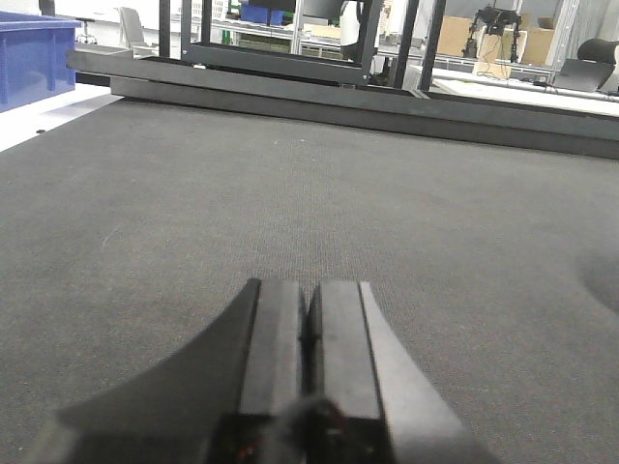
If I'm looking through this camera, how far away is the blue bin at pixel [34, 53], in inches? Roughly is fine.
38 in
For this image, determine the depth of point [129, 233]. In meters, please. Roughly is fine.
0.45 m
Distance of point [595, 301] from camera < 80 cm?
yep
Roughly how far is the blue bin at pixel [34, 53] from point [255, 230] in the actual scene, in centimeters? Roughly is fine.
75 cm
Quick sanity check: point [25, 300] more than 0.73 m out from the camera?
nope
